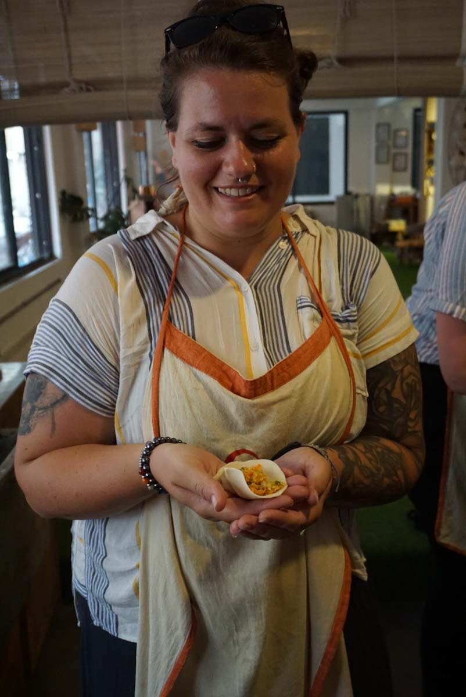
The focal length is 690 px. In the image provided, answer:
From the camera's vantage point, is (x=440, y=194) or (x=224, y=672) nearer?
(x=224, y=672)

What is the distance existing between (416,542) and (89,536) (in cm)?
201

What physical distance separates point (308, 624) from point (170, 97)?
93cm

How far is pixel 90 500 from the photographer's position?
1.12 m

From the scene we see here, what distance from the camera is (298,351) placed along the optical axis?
1.15m

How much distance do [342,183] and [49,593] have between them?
15975 mm

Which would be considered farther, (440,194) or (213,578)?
(440,194)

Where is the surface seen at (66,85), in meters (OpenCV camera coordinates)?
(-0.46, -0.73, 1.91)

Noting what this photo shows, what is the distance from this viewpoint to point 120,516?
118cm

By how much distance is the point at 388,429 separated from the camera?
50.2 inches

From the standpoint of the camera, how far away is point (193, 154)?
1.12m

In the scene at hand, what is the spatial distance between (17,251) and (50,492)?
4875 mm

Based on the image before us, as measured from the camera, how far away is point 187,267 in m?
1.22

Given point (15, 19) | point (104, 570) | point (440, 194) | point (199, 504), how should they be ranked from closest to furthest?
point (199, 504) → point (104, 570) → point (15, 19) → point (440, 194)

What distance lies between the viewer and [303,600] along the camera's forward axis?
1.16m

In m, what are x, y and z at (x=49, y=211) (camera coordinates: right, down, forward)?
(-1.83, -1.37, 6.87)

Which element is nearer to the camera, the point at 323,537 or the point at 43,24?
the point at 323,537

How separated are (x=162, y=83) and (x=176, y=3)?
0.78 metres

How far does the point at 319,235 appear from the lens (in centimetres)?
130

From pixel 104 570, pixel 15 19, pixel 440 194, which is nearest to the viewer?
pixel 104 570

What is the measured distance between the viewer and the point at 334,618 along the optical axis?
3.87 feet

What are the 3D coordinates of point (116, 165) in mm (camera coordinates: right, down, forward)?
(-2127, -3336, 12594)

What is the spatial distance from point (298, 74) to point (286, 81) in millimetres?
59
